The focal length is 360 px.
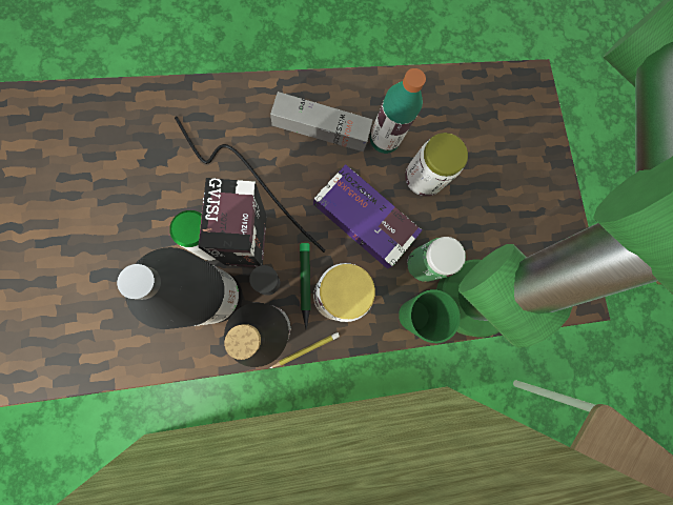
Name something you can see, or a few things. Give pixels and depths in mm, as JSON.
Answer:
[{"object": "jar", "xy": [436, 164], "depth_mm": 576}, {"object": "cylinder", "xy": [264, 280], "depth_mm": 554}, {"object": "bottle", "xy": [178, 290], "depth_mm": 351}]

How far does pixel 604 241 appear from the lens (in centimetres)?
38.1

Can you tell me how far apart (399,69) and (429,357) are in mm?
1194

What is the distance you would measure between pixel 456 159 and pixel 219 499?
34.14 inches

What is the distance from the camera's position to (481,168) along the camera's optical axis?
708 millimetres

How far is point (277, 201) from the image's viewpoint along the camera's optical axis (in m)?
0.647

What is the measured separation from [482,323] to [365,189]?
0.307m

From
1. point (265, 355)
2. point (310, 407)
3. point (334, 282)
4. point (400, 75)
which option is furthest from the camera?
point (310, 407)

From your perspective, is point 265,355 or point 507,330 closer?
point 265,355

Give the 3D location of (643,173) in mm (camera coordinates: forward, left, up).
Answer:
(374, -318, 82)

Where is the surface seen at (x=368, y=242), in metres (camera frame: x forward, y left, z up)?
(0.620, -0.055, 0.017)

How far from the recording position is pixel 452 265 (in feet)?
1.810

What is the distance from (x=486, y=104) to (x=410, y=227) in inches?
12.86

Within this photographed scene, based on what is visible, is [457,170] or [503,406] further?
[503,406]

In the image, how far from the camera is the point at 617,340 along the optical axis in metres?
1.654

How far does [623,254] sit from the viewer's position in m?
0.364

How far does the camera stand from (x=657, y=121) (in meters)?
0.387

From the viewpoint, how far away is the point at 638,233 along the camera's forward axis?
331 mm
